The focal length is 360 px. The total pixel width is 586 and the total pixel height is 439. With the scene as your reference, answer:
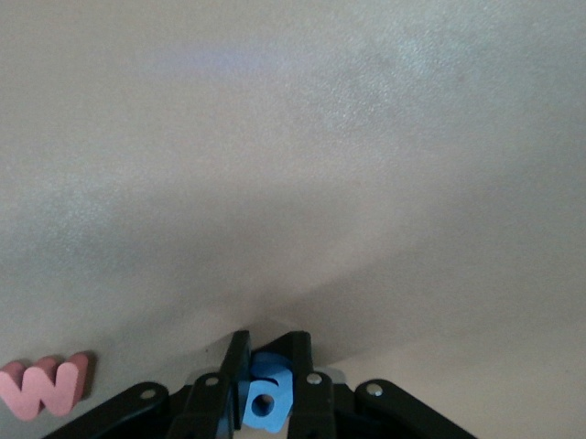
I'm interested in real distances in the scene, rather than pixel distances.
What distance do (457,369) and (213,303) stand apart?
0.117 m

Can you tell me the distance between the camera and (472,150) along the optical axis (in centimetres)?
14.7

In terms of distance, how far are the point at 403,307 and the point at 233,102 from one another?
113 millimetres

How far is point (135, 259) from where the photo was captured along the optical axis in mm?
148

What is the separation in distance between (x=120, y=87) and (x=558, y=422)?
25.0cm

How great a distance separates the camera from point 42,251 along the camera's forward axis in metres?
0.146

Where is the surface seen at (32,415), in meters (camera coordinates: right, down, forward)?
(-0.112, 0.083, 0.151)

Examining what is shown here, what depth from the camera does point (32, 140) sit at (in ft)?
0.454

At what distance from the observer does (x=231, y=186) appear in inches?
5.71

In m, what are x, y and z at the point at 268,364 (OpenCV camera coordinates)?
(-0.011, 0.059, 0.145)

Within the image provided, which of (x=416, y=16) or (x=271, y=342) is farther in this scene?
(x=271, y=342)

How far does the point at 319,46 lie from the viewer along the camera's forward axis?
137 millimetres

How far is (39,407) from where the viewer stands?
15.0cm

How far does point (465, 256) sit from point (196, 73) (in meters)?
0.136

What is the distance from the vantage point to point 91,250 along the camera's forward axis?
0.147 metres

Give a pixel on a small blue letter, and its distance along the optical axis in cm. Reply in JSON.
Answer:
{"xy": [265, 399], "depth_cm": 14.9}
